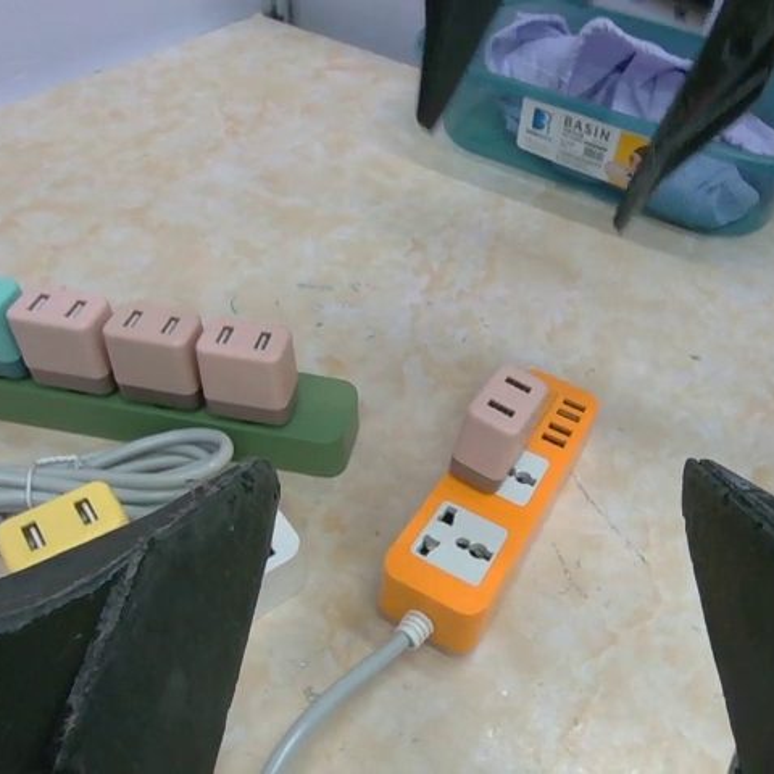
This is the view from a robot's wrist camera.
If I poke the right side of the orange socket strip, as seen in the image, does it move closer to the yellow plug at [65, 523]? yes
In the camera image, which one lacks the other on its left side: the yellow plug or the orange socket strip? the yellow plug
